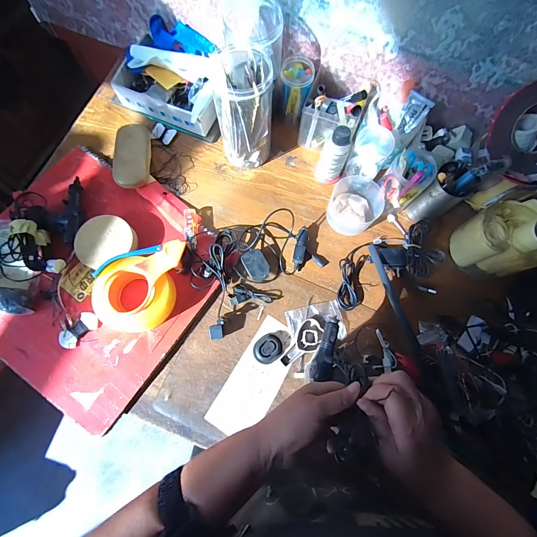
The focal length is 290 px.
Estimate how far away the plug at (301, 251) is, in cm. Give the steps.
Edge pixels: (303, 226), (297, 271)
Physical size ~ 8.5 cm
Apparent size = sqrt((303 - 297)**2 + (271 - 226)**2) = 45 px
Depth = focal length * physical size / apparent size = 290 * 8.5 / 45 = 54.8 cm
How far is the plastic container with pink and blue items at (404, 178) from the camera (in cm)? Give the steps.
Edge pixels: (384, 197), (431, 155)
Physical size ~ 11.8 cm
Apparent size = sqrt((431 - 384)**2 + (197 - 155)**2) = 63 px
Depth = focal length * physical size / apparent size = 290 * 11.8 / 63 = 54.3 cm
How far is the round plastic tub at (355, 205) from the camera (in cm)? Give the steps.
Edge pixels: (354, 175), (354, 235)
Physical size ~ 11.7 cm
Apparent size = 235 - 175 = 60 px
Depth = focal length * physical size / apparent size = 290 * 11.7 / 60 = 56.5 cm
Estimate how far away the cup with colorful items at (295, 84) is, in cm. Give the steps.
Edge pixels: (302, 55), (286, 119)
Physical size ~ 13.2 cm
Apparent size = sqrt((302 - 286)**2 + (119 - 55)**2) = 66 px
Depth = focal length * physical size / apparent size = 290 * 13.2 / 66 = 58.0 cm
